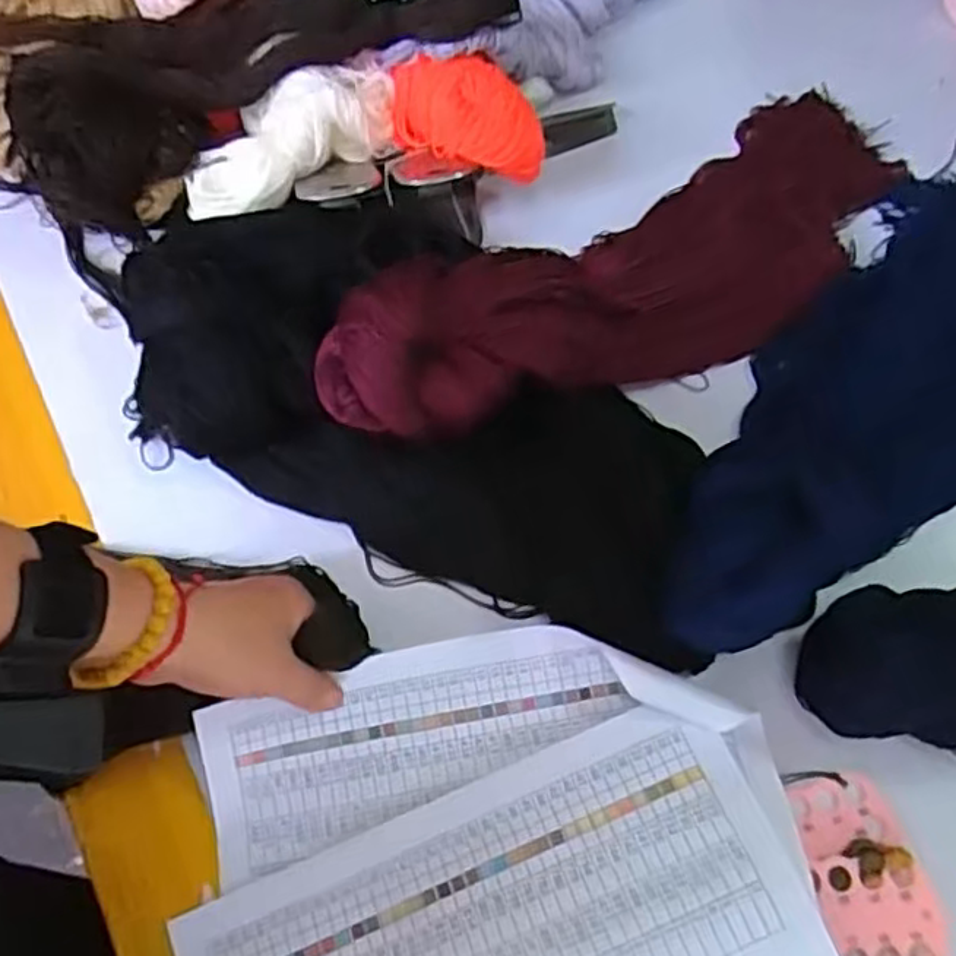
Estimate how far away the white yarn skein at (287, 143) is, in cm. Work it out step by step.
Edges: (185, 189), (390, 86)
Actual size ≈ 14.9 cm
Size in the image = √((390 − 185)² + (189 − 86)²) = 229 px
Focal length ≈ 870 px
Distance = focal length × actual size / size in the image = 870 × 14.9 / 229 = 56.6 cm
